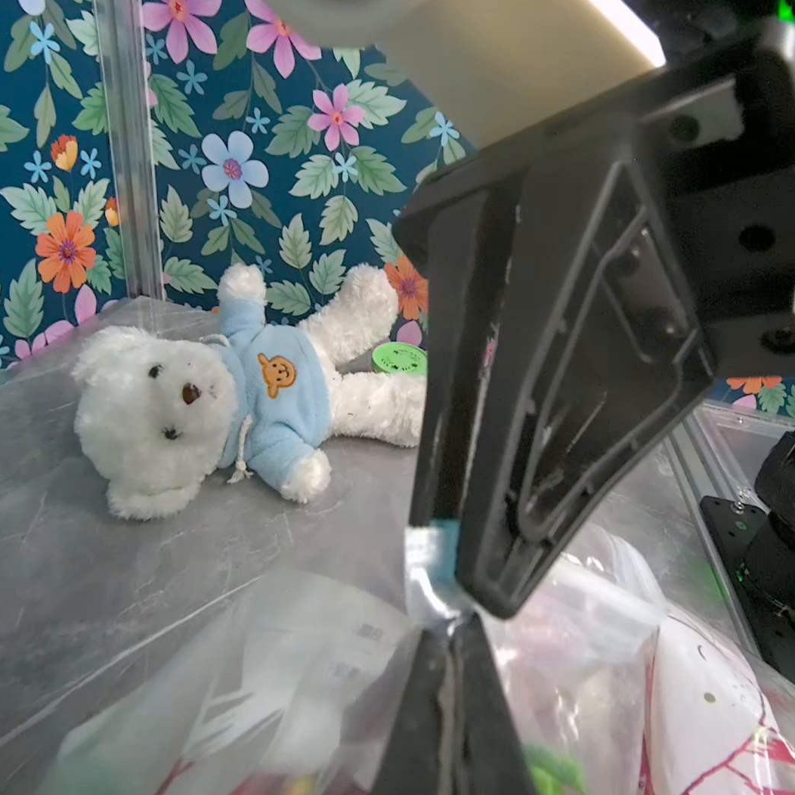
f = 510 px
[request] Quick one: is the teddy bear at <241, 400> leftward of the tool tip?
[reply] yes
[request] how far ahead along the gripper direction is the teddy bear at <241, 400>
Answer in a sentence.
[reply] To be level with the teddy bear at <241, 400>, the gripper must still advance 299 millimetres.
